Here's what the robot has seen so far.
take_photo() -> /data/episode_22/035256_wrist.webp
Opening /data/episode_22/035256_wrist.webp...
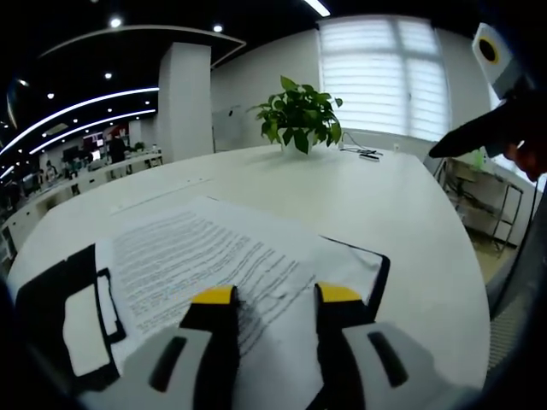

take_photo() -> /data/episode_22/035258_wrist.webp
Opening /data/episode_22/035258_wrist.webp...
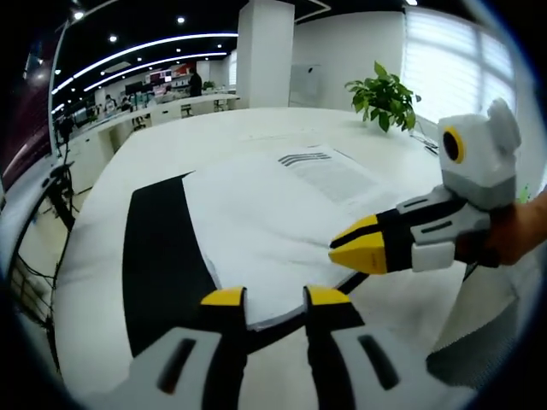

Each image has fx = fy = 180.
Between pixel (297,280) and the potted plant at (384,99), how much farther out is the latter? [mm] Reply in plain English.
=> I'd say 456 millimeters.
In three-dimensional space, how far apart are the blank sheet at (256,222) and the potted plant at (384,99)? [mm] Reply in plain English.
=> Just about 841 millimeters.
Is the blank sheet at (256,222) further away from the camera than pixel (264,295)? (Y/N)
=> Y
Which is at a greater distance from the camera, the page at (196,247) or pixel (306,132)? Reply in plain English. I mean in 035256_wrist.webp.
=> I think pixel (306,132).
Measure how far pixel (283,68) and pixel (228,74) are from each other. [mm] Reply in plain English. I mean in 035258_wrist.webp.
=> Close to 4475 millimeters.
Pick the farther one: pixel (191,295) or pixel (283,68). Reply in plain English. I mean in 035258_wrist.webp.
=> My answer is pixel (283,68).
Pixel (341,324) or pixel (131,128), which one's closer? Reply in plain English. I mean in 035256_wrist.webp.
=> That would be pixel (341,324).
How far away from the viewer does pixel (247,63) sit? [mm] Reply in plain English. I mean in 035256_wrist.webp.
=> 2616 millimeters, roughly.
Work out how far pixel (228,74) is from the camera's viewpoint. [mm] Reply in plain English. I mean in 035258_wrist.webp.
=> It's about 5316 millimeters away.
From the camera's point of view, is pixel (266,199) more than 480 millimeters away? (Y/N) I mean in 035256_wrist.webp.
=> N
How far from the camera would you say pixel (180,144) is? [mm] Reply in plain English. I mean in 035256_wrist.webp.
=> Roughly 2309 millimeters.
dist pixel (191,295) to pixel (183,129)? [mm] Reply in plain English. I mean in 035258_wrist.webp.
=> The distance is about 683 millimeters.
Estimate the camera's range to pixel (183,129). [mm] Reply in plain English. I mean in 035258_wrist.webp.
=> It's about 619 millimeters away.
